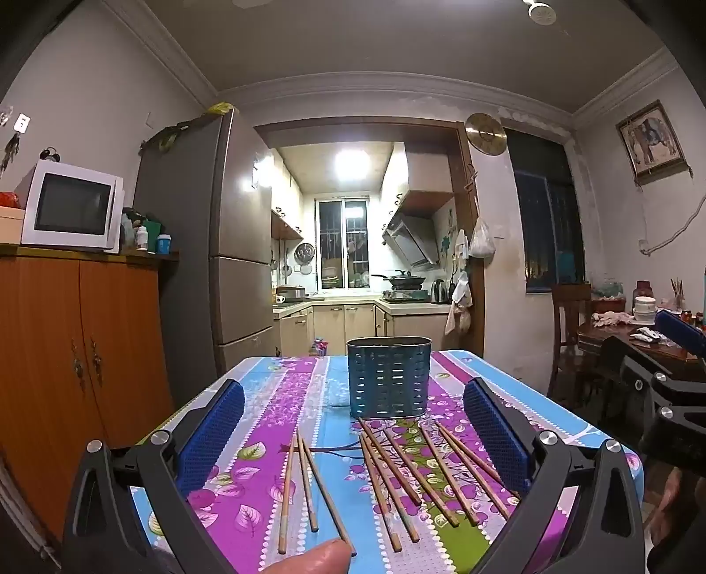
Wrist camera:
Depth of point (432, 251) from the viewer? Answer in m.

2.47 m

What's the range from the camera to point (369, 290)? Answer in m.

3.91 m

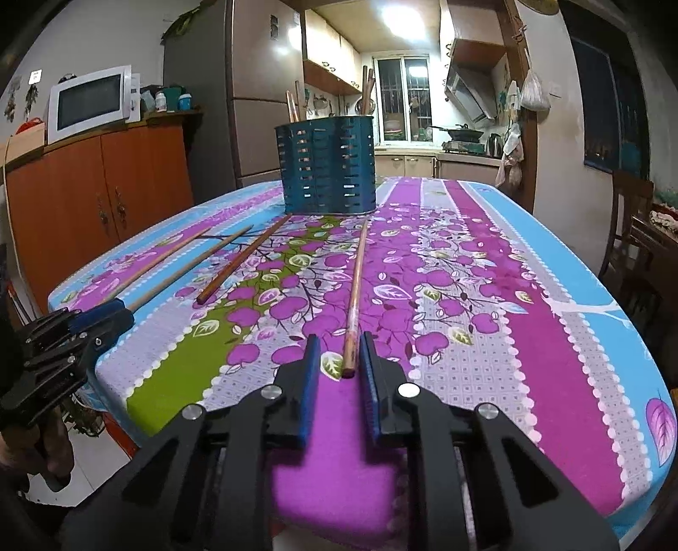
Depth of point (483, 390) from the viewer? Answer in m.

0.10 m

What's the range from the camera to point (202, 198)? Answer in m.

1.10 m

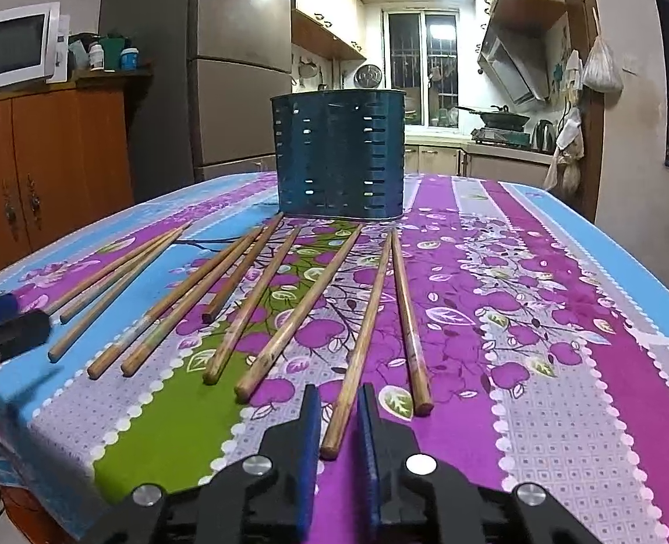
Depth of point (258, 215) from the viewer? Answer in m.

0.42 m

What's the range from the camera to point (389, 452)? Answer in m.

0.08 m

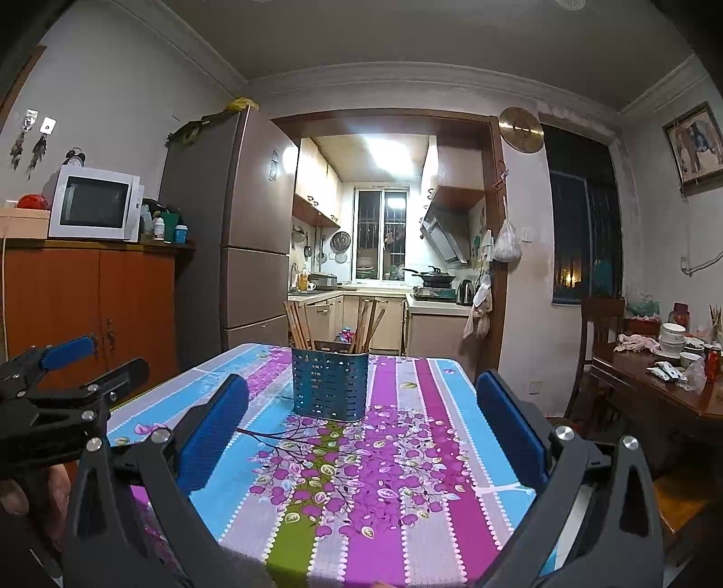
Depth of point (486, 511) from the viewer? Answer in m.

0.25 m

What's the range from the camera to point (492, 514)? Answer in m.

0.24 m

